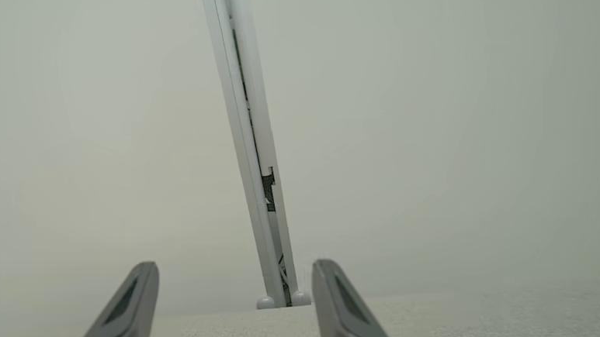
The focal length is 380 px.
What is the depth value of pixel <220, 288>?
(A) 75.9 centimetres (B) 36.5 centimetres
A
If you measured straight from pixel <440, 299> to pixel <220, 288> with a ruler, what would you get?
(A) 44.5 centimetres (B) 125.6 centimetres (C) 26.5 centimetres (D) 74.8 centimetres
A
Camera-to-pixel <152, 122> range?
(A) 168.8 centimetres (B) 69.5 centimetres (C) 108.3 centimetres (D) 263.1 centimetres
B
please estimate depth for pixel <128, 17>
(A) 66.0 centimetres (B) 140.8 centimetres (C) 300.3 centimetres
A
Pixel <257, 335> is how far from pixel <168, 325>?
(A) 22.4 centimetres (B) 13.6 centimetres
B
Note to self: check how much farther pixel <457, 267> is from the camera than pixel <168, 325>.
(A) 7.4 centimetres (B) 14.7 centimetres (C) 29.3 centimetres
C
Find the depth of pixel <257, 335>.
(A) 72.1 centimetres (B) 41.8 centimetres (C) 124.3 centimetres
B
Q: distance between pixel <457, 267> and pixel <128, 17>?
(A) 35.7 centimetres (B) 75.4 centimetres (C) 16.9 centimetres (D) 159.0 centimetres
B
